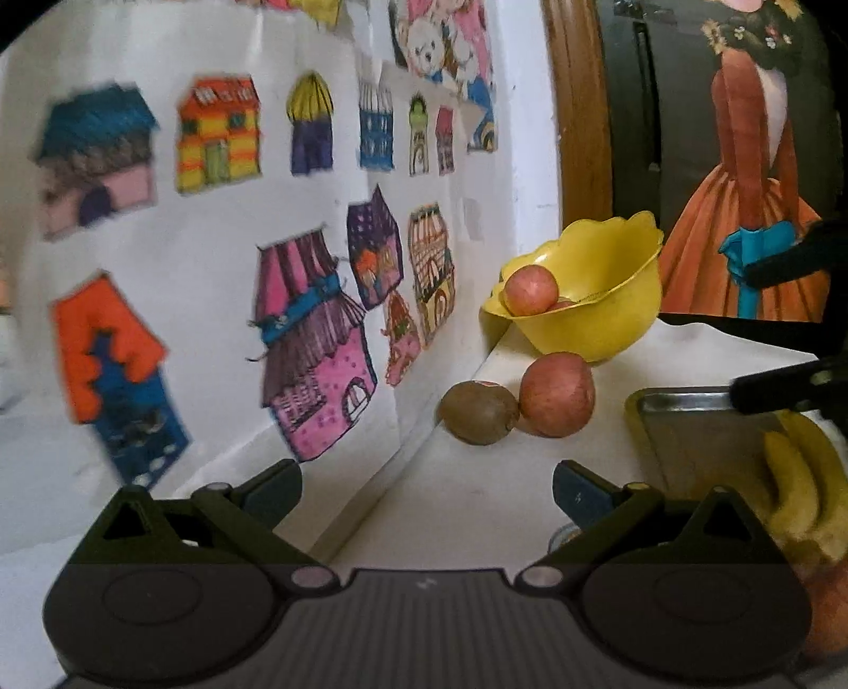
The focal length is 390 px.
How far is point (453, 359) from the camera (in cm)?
37.5
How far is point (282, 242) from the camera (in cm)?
16.3
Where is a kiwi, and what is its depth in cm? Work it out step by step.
Location: (479, 414)
Edges: (453, 385), (504, 437)
Apparent span = √((504 - 453)² + (437 - 385)²) = 73 px
True span ≈ 5.9 cm
Distance from the camera = focal length · true span / apparent span = 390 · 5.9 / 73 = 31.5 cm
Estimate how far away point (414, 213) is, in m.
0.270
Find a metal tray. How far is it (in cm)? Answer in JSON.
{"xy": [688, 418], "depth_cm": 31.2}
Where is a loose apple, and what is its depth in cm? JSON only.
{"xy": [557, 395], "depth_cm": 29.0}
